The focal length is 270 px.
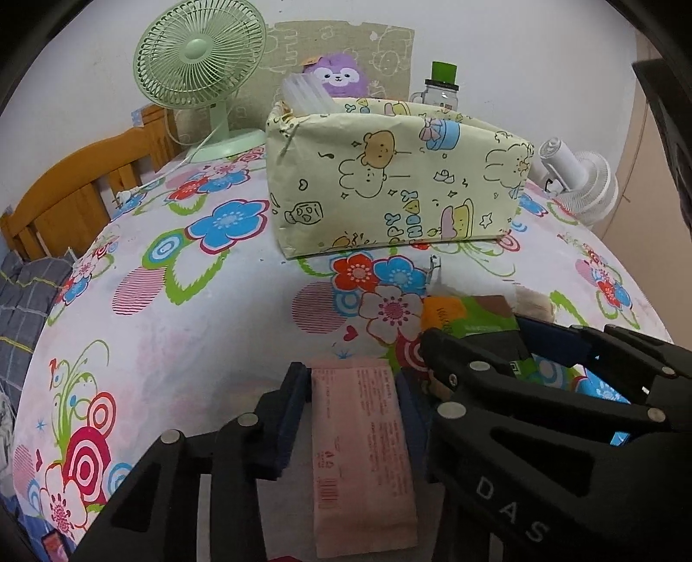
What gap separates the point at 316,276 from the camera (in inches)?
6.86

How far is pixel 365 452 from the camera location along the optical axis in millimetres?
93

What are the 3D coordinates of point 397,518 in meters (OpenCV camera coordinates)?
(0.018, 0.079, 0.072)

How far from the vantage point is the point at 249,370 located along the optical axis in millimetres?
128

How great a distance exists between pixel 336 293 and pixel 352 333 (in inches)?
1.23

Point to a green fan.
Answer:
[199, 52]

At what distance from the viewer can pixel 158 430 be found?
9.9 cm

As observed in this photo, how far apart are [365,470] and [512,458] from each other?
0.207 ft

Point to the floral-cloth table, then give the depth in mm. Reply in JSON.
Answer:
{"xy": [195, 324], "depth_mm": 145}

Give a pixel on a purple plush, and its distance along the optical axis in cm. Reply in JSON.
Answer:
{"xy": [340, 76], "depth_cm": 37.6}

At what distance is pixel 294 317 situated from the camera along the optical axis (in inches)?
6.00

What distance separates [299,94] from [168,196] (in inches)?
8.87

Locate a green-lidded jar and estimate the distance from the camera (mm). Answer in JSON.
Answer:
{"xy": [441, 87], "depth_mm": 375}

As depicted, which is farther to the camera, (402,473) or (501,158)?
(501,158)

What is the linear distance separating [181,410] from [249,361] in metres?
0.05

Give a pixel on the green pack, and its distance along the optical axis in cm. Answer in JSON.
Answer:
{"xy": [480, 320], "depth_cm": 12.0}

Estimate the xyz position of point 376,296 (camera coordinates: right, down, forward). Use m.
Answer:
(0.017, -0.003, 0.163)

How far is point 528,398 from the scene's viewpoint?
57 mm

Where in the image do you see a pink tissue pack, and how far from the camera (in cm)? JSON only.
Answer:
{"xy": [363, 454], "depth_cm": 9.2}

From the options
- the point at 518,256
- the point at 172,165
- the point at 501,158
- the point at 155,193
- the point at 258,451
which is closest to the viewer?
the point at 258,451

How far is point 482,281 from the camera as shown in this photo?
0.18 meters

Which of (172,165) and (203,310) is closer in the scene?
(203,310)

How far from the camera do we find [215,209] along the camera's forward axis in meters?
0.24
